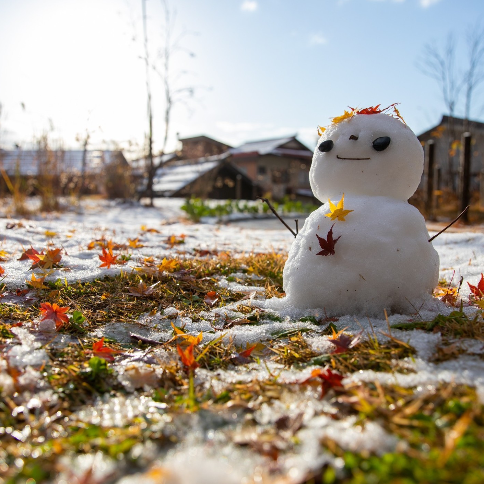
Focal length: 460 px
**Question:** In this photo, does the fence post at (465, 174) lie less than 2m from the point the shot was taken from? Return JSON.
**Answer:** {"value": false}

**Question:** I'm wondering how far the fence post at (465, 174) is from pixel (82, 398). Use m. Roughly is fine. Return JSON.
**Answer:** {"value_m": 4.5}

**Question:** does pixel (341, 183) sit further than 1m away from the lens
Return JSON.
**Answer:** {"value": true}

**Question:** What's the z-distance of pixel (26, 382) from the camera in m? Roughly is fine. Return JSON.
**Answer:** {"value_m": 1.8}

